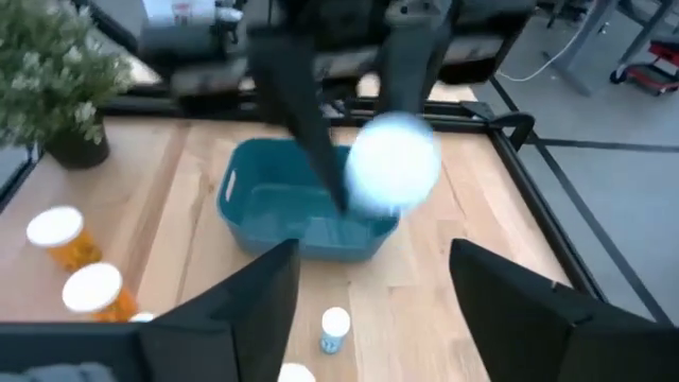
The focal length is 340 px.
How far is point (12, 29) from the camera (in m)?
0.334
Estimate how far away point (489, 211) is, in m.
0.520
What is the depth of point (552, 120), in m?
2.333
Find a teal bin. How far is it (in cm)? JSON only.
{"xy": [274, 202], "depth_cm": 47.6}
